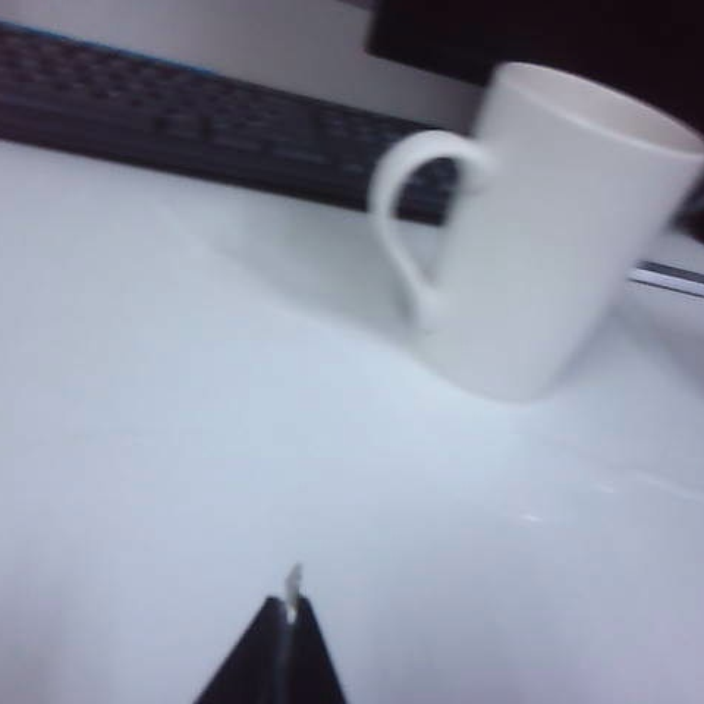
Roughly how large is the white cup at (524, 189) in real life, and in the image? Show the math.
True size ≈ 13.4 cm
Endpoints: (416, 343), (598, 86)
Apparent size = √((598 - 416)² + (343 - 86)²) = 315 px
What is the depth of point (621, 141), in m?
0.220
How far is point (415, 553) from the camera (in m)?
0.219
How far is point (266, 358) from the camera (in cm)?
27.4
